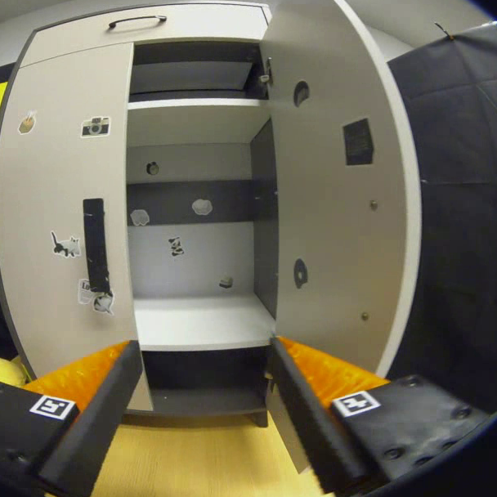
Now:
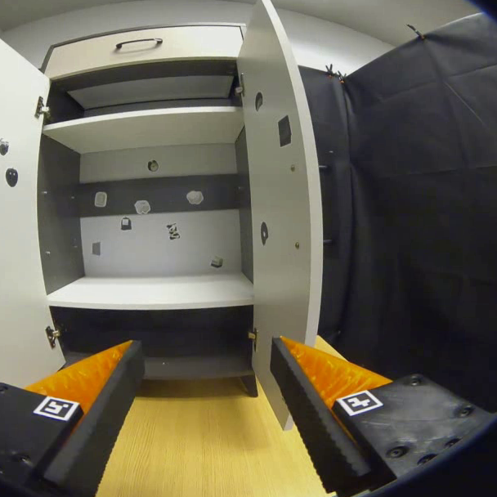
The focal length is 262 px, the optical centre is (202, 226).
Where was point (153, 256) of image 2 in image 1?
[151, 274]
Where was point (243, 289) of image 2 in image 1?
[259, 321]
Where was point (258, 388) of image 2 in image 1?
[268, 418]
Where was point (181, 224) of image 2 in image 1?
[186, 238]
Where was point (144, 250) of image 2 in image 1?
[141, 267]
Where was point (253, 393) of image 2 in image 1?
[263, 424]
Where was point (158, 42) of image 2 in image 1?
[162, 19]
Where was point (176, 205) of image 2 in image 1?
[179, 216]
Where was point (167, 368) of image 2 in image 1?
[170, 404]
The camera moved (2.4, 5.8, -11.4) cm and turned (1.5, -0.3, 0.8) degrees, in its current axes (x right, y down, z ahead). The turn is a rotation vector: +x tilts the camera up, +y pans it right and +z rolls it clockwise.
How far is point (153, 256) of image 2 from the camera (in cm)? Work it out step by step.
Match in image 1: (151, 274)
Lens distortion: too large to triangulate
Depth ≈ 78.0 cm
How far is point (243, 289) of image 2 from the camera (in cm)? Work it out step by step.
Match in image 1: (259, 321)
Lens distortion: too large to triangulate
Depth ≈ 58.6 cm
